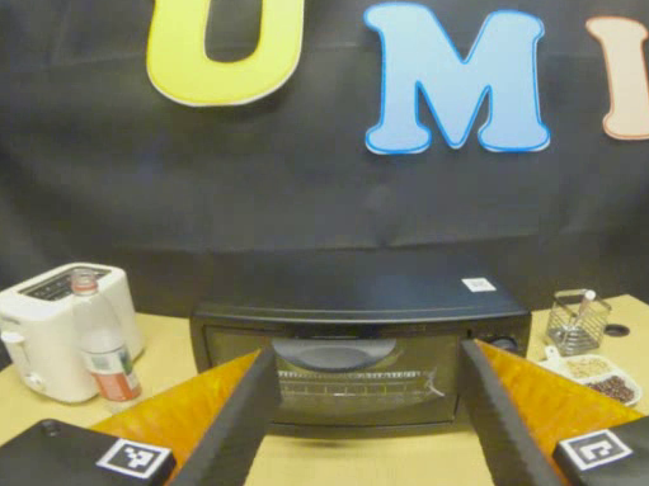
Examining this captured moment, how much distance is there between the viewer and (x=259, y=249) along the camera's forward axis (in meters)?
0.76

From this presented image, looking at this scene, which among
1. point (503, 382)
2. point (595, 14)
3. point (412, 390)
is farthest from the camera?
point (595, 14)

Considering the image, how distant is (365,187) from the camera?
2.377ft

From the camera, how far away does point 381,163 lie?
2.344 ft

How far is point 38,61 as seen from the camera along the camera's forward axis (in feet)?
2.17

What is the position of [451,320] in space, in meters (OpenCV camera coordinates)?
(0.124, 0.092, 0.389)

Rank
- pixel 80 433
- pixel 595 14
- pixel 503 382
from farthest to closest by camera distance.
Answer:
pixel 595 14, pixel 503 382, pixel 80 433

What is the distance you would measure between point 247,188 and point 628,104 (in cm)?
84.3

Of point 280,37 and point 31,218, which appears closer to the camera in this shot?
point 280,37

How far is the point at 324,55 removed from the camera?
68.1 cm

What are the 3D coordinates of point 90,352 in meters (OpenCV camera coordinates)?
(-0.294, 0.171, 0.441)

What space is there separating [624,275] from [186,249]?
0.94 metres

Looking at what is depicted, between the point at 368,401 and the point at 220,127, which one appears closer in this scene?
the point at 368,401

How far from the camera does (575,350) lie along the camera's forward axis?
1.825 ft

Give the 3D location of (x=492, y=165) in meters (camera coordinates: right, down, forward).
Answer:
(0.315, -0.157, 0.704)

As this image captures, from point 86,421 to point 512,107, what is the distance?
94.9 cm

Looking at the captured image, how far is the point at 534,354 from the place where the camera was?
584 mm

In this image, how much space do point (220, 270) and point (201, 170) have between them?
220 mm

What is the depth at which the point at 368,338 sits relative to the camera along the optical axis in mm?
400

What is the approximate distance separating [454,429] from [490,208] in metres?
0.46

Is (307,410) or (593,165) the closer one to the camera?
(307,410)

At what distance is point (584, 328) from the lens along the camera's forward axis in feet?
1.87

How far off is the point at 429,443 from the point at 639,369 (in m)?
0.36
